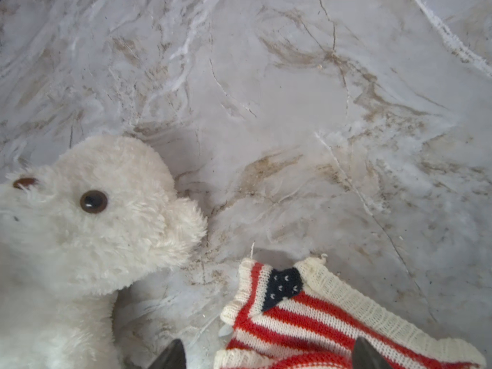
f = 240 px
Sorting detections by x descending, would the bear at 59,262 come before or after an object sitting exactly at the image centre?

after

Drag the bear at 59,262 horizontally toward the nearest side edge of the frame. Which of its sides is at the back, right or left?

right

